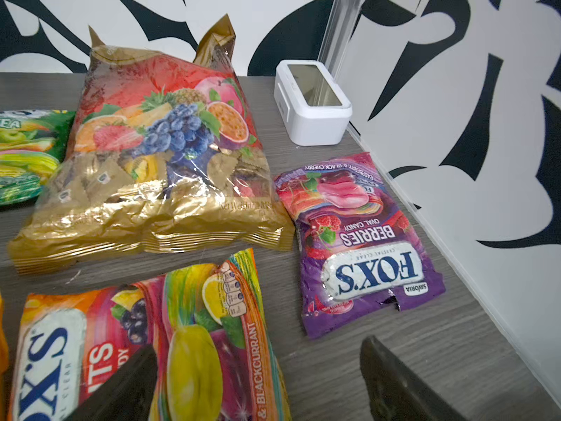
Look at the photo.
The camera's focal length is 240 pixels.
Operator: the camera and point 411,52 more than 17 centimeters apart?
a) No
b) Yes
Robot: b) Yes
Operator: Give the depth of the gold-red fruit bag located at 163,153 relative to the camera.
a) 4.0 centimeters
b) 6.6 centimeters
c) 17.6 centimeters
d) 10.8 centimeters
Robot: c) 17.6 centimeters
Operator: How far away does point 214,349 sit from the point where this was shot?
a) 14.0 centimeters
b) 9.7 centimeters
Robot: a) 14.0 centimeters
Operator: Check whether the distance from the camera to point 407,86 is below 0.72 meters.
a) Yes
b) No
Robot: a) Yes
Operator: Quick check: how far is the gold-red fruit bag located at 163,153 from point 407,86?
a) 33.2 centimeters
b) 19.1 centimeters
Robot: a) 33.2 centimeters
